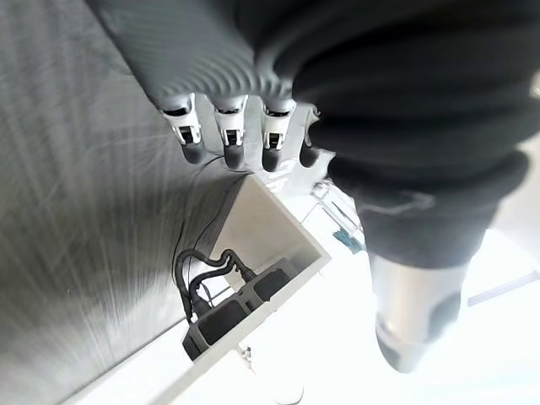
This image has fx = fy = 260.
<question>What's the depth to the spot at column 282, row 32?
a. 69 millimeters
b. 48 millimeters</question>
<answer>b</answer>
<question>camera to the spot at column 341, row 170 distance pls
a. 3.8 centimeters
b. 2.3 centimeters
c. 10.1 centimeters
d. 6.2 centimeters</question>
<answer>d</answer>
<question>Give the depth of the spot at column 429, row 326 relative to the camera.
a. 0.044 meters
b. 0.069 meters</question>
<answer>b</answer>
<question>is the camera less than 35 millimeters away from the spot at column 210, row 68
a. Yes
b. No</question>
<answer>b</answer>
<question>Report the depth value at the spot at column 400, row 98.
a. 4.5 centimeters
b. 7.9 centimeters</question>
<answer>a</answer>
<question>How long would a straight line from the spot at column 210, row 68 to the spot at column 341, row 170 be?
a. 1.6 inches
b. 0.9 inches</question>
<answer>a</answer>
